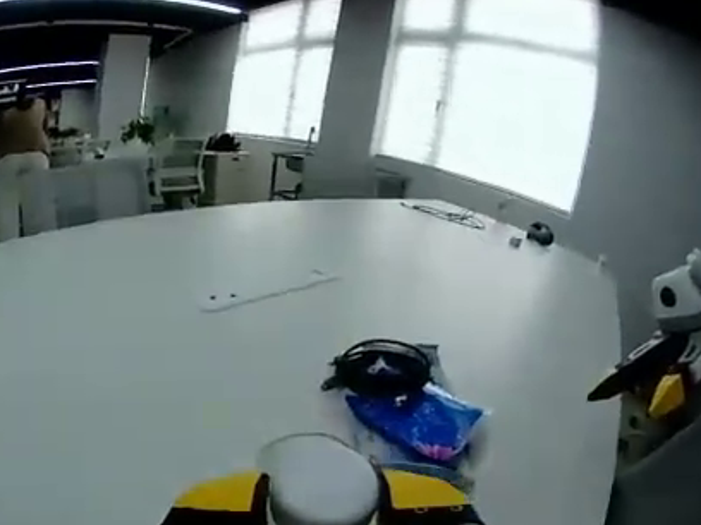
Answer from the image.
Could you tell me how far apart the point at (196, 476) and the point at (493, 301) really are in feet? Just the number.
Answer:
2.2
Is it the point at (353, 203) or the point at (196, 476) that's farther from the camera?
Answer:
point at (353, 203)
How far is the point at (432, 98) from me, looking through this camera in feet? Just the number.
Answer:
8.8
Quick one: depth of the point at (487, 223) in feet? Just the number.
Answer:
5.7
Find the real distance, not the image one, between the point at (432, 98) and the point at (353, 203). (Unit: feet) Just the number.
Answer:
5.7
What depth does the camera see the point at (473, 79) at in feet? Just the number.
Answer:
8.0
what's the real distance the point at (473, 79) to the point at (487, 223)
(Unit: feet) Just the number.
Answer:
4.7
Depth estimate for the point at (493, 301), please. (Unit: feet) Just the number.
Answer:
2.4
